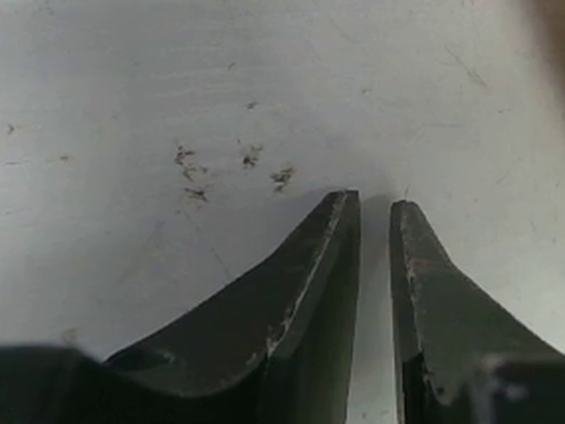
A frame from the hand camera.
In this photo, of the point at x=80, y=405 and the point at x=458, y=96, the one closer to the camera is the point at x=80, y=405.
distance from the point at x=80, y=405 to the point at x=480, y=76 is roughly 13 centimetres
The direct distance between the point at x=458, y=96 and the point at x=272, y=171 works out to 4 centimetres.
The point at x=401, y=127 appears at a camera distance of 15 centimetres.
distance from the point at x=139, y=240 to the point at x=401, y=127 is roughly 5 centimetres
